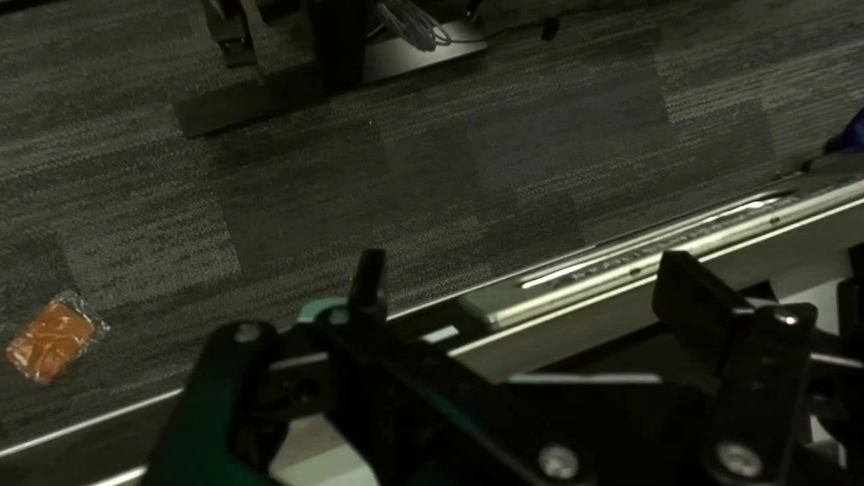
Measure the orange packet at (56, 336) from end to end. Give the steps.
True size ~ 19.1 cm
Edges: (21, 372), (87, 307)
Apparent size = sqrt((87 - 21)**2 + (372 - 307)**2) = 93 px
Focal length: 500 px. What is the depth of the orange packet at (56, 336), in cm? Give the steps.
Distance = focal length * true size / apparent size = 500 * 19.1 / 93 = 102.7 cm
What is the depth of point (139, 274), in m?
1.085
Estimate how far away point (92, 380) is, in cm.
107.7
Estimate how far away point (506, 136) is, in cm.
119.5
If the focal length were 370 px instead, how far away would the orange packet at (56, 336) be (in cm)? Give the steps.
Distance = focal length * true size / apparent size = 370 * 19.1 / 93 = 76.0 cm
